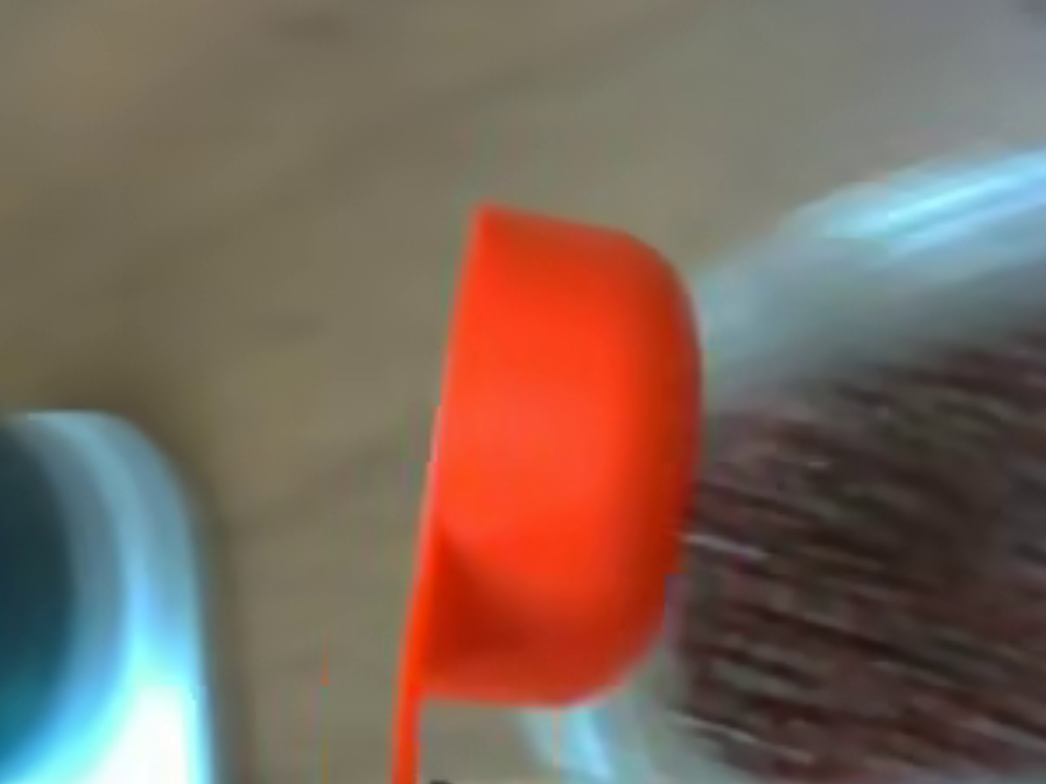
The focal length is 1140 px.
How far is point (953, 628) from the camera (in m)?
0.226
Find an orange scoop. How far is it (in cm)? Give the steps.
Position in the image: (561, 460)
Opposite edges: (421, 528), (669, 569)
Size in pixels = √((669 − 421)² + (569 − 528)²) = 251 px
True size ≈ 2.9 cm
Distance from the camera = focal length × true size / size in pixels = 1140 × 2.9 / 251 = 13.2 cm
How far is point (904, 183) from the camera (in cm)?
27.1
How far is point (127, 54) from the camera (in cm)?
46.9
